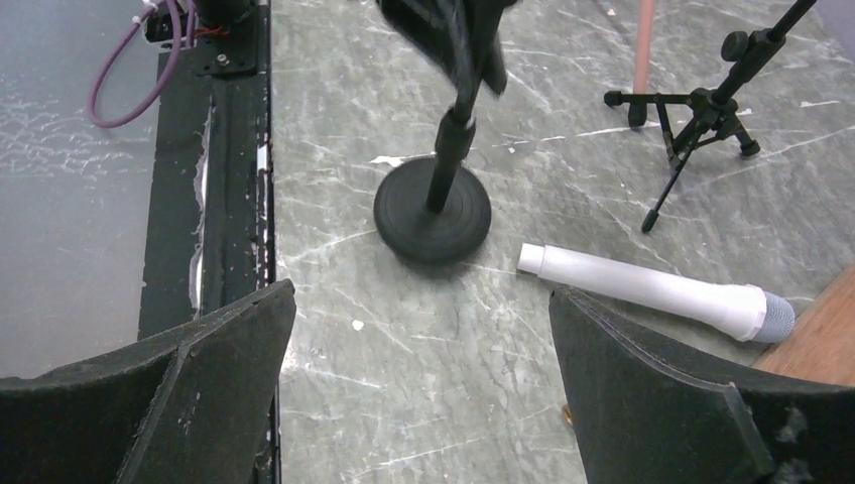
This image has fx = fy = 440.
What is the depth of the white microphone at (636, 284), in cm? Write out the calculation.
Real size ≈ 23.1 cm
Edge pixels: (520, 256), (793, 324)
Size in pixels = √((793 - 520)² + (324 - 256)²) = 281 px
Distance from the camera = focal length · real size / size in pixels = 440 · 23.1 / 281 = 36.2 cm
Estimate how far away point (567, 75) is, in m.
0.52
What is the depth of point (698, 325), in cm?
40.1
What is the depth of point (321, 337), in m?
0.39
